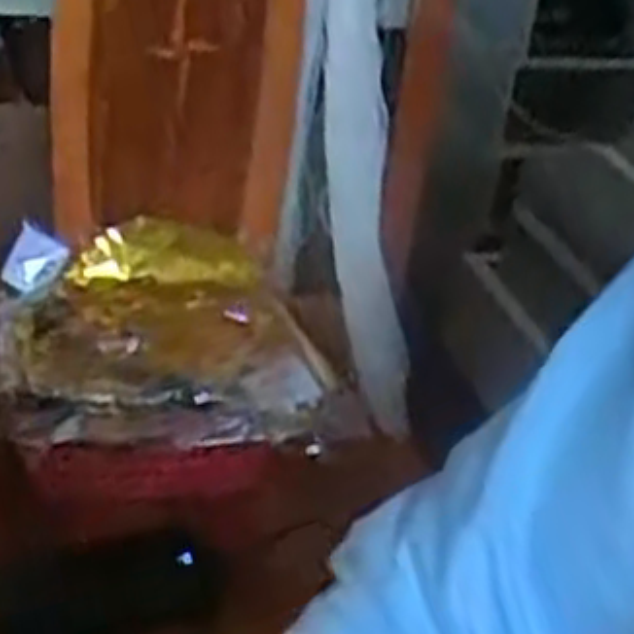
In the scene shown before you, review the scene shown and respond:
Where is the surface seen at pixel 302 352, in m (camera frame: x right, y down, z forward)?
(-0.011, 0.027, 0.999)

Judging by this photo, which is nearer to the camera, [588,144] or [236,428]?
[236,428]

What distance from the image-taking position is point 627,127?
2511 mm

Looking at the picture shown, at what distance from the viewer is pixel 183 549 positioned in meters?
0.869

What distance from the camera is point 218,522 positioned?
88.4 centimetres

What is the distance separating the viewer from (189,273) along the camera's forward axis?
106.0 cm

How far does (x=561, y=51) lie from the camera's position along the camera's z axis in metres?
2.394

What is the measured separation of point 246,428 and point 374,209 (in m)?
0.317

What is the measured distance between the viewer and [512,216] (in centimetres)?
215.5

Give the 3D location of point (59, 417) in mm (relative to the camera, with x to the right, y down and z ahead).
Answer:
(-167, 65, 858)

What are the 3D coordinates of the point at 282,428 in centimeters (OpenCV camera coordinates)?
(-2.4, 7.7, 92.3)

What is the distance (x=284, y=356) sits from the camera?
3.237ft

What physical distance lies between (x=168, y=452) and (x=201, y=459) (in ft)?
0.079

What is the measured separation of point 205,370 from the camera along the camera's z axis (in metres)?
0.941

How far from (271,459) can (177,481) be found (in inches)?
2.80

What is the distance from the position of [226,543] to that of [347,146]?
1.333 feet

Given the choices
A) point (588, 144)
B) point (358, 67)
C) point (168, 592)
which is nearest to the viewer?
point (168, 592)

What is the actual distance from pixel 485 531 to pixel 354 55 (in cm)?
85.7

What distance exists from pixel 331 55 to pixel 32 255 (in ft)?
1.012

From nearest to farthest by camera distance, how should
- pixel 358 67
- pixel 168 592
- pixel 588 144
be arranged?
1. pixel 168 592
2. pixel 358 67
3. pixel 588 144

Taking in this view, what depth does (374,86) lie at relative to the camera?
1.172 metres

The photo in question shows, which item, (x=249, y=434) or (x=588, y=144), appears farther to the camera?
(x=588, y=144)
